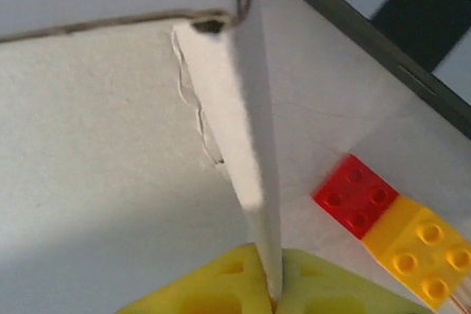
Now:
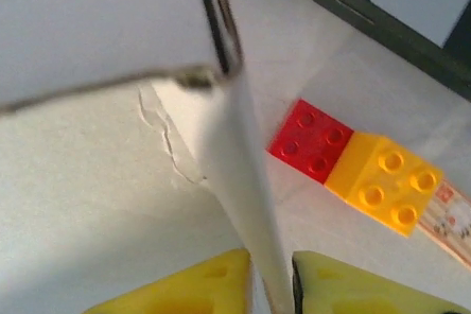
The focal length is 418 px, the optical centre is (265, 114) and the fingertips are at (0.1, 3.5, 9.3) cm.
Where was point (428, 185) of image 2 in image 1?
[463, 263]
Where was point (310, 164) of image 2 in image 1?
[350, 218]
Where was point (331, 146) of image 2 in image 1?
[373, 205]
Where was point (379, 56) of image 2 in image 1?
[436, 125]
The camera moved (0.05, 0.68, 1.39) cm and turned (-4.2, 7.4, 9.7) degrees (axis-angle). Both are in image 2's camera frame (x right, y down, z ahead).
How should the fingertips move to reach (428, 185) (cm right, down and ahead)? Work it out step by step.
In image 1: (463, 263)
Lens distortion: small, but there's too little parallax to triangulate reliably
Estimated depth ≈ 17.1 cm
Right of the camera = (x - centre x) * depth / focal length = (428 - 265) * 17.1 / 418 = 6.7 cm
Down from the camera = (y - centre y) * depth / focal length = (185 - 114) * 17.1 / 418 = 2.9 cm
From the fingertips = (right, down, depth) - fingertips = (6.7, 2.9, 17.1) - (0.1, 3.5, 9.3) = (6.6, -0.6, 7.8) cm
Between the fingers? no
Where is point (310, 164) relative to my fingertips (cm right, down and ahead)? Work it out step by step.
In image 1: (350, 218)
Lens distortion: small, but there's too little parallax to triangulate reliably
Estimated depth ≈ 20.4 cm
Right of the camera = (x - centre x) * depth / focal length = (310 - 265) * 20.4 / 418 = 2.2 cm
Down from the camera = (y - centre y) * depth / focal length = (164 - 114) * 20.4 / 418 = 2.4 cm
From the fingertips = (right, down, depth) - fingertips = (2.2, 2.4, 20.4) - (0.1, 3.5, 9.3) = (2.1, -1.1, 11.1) cm
Between the fingers? no
